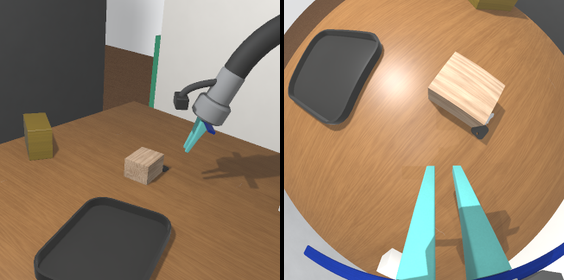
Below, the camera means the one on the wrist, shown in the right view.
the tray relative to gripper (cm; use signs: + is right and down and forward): (-19.0, -9.9, 12.4)
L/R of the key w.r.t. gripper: right
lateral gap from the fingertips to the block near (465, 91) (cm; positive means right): 2.8
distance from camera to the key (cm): 18.5
